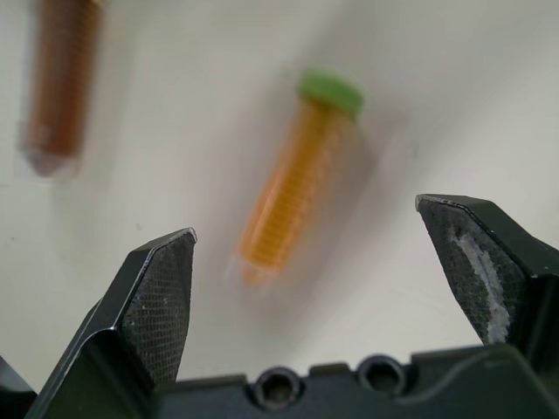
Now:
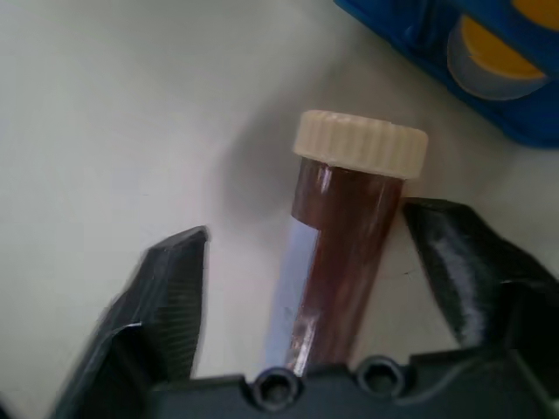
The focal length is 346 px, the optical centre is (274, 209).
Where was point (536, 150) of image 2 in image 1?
out of view
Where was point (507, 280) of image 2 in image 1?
on the gripper
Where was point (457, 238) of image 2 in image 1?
on the gripper
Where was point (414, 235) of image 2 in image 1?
on the gripper
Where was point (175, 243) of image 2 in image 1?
on the gripper
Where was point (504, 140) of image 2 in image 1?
out of view
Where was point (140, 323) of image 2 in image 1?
on the gripper
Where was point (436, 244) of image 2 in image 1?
on the gripper
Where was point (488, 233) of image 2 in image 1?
on the gripper
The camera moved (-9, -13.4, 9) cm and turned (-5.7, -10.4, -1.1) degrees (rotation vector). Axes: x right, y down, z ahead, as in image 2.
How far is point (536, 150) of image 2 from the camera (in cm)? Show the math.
Same point in image 1: out of view, so can't triangulate
Depth ≈ 9.2 cm
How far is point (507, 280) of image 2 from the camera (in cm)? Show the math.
Same point in image 1: it moves with the camera, so can't triangulate
Depth ≈ 6.2 cm
